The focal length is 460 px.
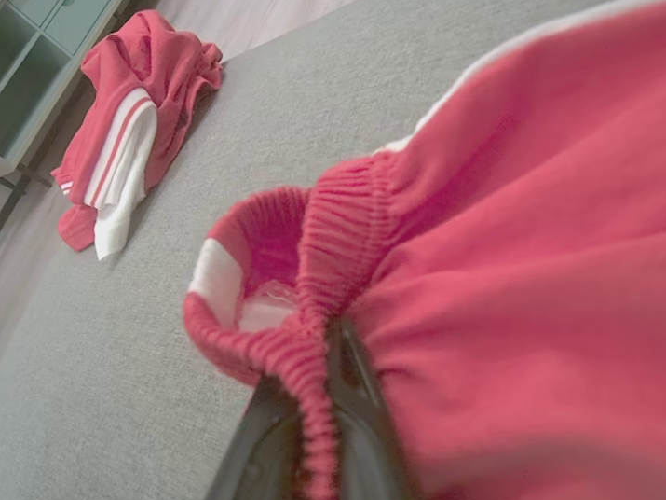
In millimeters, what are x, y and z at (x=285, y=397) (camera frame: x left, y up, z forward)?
(9, -27, 81)

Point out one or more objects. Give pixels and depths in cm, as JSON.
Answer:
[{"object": "red shorts", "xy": [648, 248], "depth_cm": 8.9}]

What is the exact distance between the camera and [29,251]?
64.18 inches

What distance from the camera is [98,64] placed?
37.8cm

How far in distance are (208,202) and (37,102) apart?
7.005 feet

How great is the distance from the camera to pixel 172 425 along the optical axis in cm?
19.5

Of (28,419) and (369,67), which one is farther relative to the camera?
(28,419)

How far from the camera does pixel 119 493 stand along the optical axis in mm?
197

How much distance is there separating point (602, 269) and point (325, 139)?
0.537 feet

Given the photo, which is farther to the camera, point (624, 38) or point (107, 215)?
point (107, 215)

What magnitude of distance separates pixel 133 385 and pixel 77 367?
2.97 inches

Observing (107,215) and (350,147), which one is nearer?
(350,147)

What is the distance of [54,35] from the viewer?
1.934 meters

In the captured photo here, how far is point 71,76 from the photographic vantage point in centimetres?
196.9

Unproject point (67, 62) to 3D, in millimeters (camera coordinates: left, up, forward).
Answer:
(1149, 812, 1996)

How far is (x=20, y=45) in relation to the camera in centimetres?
189.3

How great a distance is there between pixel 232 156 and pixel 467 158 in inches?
7.58

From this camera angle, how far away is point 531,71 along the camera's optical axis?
0.120 metres
